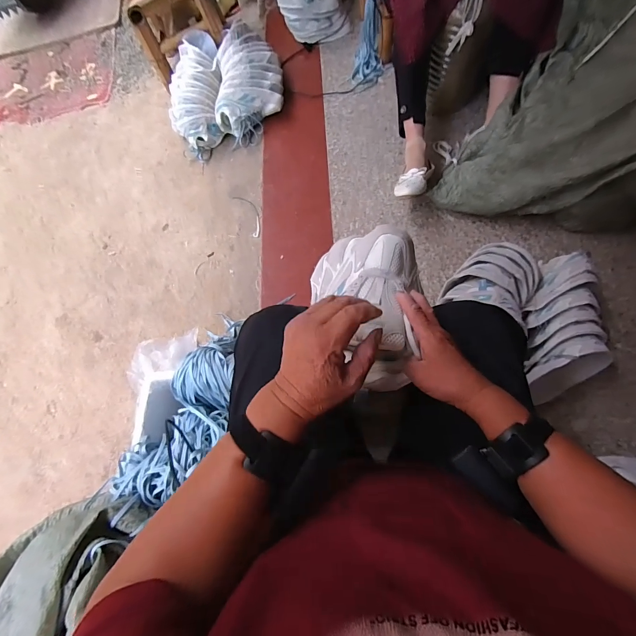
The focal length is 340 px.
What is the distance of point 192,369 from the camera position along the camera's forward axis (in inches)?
28.36

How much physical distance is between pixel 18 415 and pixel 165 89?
125.5 centimetres

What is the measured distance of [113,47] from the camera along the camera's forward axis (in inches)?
58.46

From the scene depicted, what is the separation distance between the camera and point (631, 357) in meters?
0.82

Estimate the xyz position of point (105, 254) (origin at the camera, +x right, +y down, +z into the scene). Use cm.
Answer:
(-70.0, -20.9, 111.6)

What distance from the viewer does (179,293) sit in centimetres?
102.7

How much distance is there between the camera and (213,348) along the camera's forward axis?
0.75m

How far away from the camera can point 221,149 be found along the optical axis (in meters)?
1.19

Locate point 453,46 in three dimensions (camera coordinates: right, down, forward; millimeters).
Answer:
(373, -745, 929)

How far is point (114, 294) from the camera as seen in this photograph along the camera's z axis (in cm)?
106.7

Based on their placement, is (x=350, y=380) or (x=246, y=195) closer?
(x=350, y=380)

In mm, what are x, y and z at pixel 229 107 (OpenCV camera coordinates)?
(-279, -663, 1064)

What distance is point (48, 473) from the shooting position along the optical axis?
917mm

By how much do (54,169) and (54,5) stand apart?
0.94 meters

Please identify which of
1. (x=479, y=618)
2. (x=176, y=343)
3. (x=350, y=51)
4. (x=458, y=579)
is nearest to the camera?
(x=479, y=618)

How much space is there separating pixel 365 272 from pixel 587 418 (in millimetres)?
698

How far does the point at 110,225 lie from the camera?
3.832 feet

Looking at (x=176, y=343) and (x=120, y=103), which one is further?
(x=120, y=103)

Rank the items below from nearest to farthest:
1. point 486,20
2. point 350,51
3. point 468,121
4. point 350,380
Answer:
1. point 350,380
2. point 486,20
3. point 468,121
4. point 350,51

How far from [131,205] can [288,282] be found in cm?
66.1

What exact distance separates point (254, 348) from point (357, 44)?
136.1 centimetres

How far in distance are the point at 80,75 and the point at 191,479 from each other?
189.9cm

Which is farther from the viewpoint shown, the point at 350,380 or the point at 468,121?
the point at 468,121
